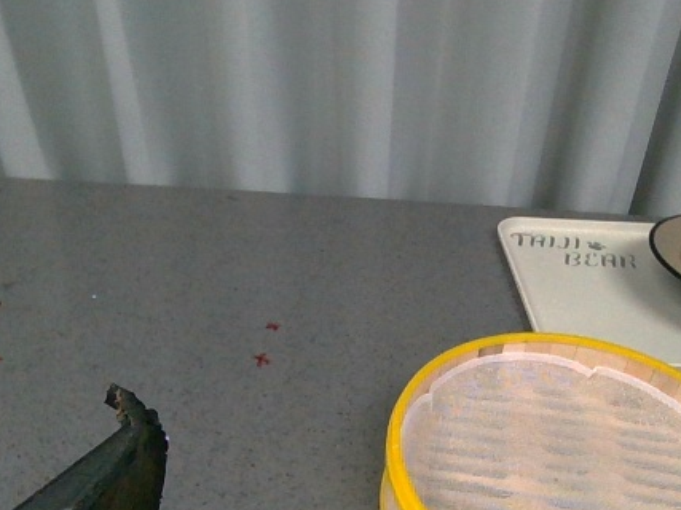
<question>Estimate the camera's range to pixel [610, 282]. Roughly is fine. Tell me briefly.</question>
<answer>The z-distance from the camera to pixel [610, 282] is 63cm.</answer>
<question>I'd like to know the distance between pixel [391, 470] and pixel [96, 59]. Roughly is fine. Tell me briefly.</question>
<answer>A straight line from pixel [391, 470] to pixel [96, 59] would be 63cm long.</answer>
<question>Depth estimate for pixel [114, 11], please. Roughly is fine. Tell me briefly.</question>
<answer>Pixel [114, 11] is at a depth of 71cm.</answer>
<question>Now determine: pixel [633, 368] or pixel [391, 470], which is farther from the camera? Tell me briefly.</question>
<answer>Of pixel [633, 368] and pixel [391, 470], the one sitting further away is pixel [633, 368].</answer>
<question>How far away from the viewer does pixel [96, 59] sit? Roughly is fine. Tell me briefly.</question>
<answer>The estimated depth of pixel [96, 59] from the camera is 76cm.</answer>
